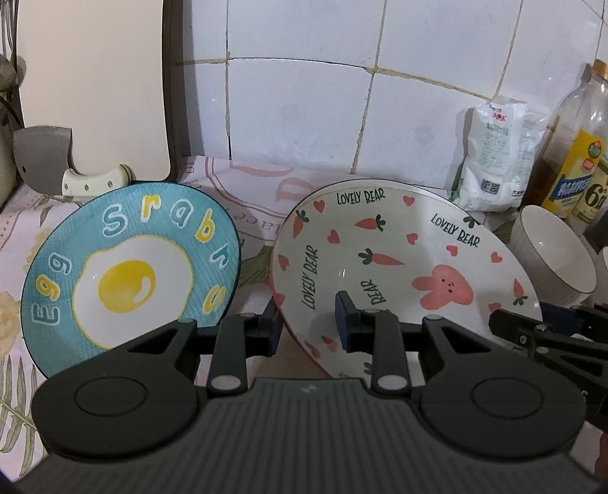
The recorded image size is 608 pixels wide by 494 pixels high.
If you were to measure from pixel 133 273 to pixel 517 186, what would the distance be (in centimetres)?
41.7

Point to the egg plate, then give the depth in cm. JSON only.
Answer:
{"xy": [128, 273], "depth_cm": 20.0}

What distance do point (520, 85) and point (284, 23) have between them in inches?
10.91

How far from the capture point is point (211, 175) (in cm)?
30.1

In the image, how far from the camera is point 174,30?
0.700 feet

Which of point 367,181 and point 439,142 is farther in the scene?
point 439,142

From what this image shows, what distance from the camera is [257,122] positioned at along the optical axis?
0.300m

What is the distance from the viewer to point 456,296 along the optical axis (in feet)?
0.622

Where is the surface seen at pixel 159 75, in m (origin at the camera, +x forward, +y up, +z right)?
(0.212, 0.153, -0.141)

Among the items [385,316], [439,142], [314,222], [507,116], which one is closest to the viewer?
[385,316]

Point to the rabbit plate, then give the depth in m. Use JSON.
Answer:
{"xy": [399, 258], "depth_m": 0.214}

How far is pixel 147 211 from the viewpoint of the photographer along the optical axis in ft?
0.787

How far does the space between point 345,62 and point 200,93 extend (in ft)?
0.527

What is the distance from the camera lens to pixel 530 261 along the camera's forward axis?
0.615 ft

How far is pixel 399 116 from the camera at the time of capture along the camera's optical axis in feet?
0.932

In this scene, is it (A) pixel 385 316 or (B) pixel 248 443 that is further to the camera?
(A) pixel 385 316

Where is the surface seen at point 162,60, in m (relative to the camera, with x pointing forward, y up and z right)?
(0.204, 0.165, -0.136)

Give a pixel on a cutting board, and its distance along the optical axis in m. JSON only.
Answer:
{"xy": [95, 83], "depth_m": 0.208}

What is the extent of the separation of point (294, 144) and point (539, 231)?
30.0 cm

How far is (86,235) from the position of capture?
0.209m
